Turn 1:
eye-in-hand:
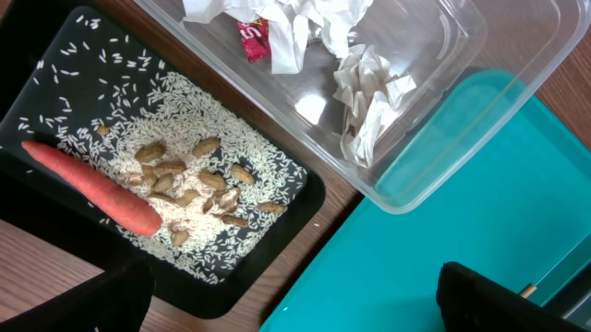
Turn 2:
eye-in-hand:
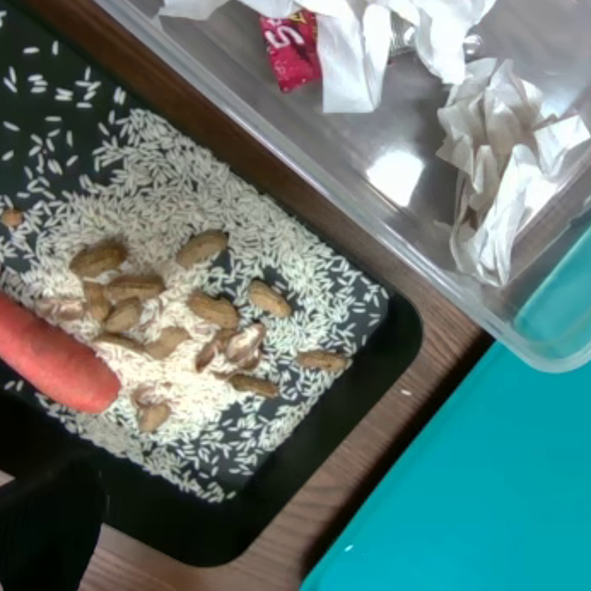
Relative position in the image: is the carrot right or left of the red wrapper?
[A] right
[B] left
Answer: [B] left
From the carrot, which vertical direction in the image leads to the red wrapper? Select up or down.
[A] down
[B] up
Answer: [B] up
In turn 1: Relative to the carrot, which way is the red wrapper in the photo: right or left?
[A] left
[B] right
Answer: [B] right
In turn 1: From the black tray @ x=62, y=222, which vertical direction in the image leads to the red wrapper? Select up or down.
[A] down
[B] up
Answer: [B] up
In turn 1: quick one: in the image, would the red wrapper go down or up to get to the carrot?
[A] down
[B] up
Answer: [A] down
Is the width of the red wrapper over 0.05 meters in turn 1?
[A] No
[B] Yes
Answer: [A] No
